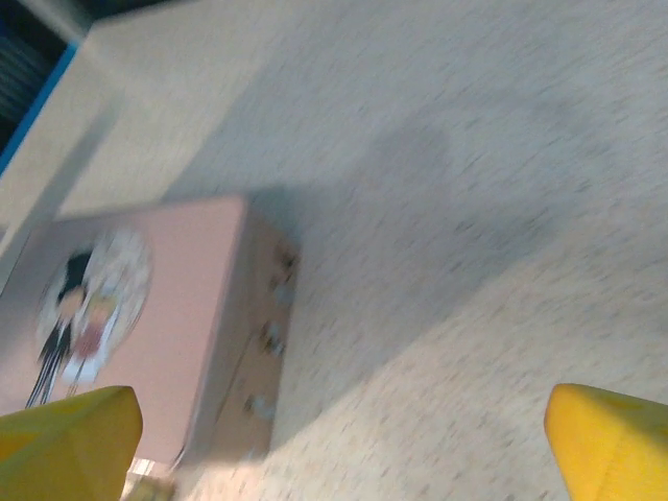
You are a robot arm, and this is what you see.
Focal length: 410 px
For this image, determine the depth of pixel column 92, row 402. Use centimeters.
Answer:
8 cm
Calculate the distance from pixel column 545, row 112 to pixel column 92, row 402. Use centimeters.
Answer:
35 cm
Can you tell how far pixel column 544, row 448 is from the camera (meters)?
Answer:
0.23 m
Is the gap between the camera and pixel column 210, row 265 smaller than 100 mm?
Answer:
No
